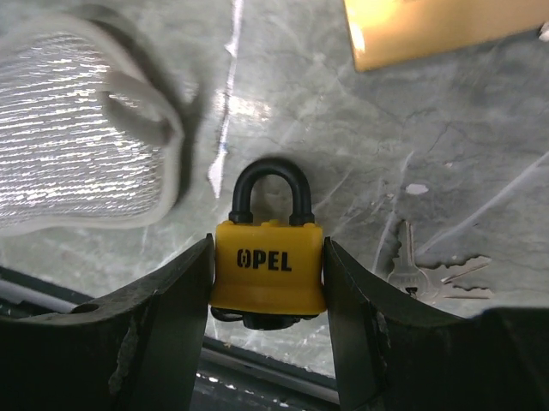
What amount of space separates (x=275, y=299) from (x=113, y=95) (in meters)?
0.101

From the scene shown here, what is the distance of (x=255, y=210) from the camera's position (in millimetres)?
160

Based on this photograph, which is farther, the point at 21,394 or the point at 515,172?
the point at 515,172

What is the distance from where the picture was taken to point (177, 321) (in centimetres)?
8.8

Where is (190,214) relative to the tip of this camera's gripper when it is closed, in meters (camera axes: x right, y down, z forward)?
(-0.040, -0.013, 0.021)

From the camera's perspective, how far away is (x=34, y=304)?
0.247 metres

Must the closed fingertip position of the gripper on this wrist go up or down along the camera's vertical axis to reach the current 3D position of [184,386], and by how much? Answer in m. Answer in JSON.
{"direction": "down", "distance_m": 0.033}

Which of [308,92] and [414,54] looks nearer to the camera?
[414,54]

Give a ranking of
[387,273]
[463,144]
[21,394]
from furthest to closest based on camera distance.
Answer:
[387,273] → [463,144] → [21,394]

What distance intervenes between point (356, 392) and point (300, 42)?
4.42 inches

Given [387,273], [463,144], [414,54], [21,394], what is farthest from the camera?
[387,273]

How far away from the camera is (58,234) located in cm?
20.0

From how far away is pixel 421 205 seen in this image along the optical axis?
0.141 m

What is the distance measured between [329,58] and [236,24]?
0.121 feet

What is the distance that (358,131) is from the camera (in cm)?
13.2

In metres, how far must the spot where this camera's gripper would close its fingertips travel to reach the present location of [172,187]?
0.050

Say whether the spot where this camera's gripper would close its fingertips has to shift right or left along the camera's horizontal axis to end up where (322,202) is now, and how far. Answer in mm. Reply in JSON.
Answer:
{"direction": "right", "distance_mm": 24}

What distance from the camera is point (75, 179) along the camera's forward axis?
15.4 cm

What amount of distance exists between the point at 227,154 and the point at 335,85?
5.5 centimetres

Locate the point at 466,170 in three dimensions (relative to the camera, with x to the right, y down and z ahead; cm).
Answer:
(7.2, -1.3, 13.0)

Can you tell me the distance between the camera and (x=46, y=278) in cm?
22.4

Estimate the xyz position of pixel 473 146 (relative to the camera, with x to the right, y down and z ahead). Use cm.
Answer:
(7.2, -2.1, 12.6)

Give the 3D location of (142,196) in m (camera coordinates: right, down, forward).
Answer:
(-0.063, -0.003, 0.154)

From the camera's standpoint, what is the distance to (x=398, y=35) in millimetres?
102

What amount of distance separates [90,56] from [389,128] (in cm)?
11.7

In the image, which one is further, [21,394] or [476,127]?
[476,127]

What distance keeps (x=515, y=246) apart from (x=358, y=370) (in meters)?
0.108
